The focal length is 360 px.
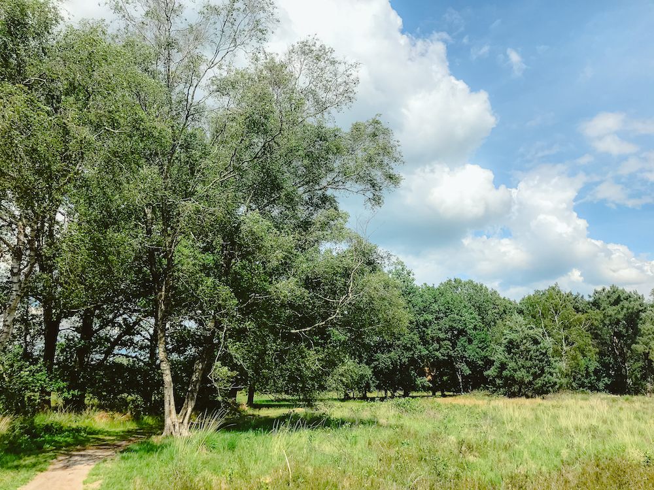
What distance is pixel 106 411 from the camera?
15742 millimetres

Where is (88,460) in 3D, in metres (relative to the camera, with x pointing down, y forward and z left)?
(5.50, 9.23, 6.07)

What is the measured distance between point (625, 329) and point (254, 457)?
60.3 metres

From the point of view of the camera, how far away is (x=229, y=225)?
13.4 meters

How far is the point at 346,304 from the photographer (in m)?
14.8

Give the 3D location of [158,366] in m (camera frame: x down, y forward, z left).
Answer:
(5.99, 17.91, 8.31)

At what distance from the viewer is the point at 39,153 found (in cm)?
1020

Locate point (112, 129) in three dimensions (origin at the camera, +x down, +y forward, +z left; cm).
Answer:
(-361, 1134, 669)

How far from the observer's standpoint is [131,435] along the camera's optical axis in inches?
523

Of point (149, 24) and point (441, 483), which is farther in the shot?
point (149, 24)

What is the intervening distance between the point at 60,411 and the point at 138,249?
317 inches

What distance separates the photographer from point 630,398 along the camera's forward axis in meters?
31.5

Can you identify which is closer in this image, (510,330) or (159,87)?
(159,87)

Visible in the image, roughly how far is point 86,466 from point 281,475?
5000 millimetres

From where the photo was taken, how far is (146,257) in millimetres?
12750

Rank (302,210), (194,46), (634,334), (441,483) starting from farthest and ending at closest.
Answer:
(634,334), (302,210), (194,46), (441,483)

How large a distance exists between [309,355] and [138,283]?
733 centimetres

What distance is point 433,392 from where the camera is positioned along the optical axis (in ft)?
140

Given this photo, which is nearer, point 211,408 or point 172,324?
point 172,324

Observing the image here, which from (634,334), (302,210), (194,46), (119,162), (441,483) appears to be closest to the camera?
(441,483)

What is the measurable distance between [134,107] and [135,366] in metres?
12.2

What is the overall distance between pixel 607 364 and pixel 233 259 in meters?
62.1

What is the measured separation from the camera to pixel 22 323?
1555cm
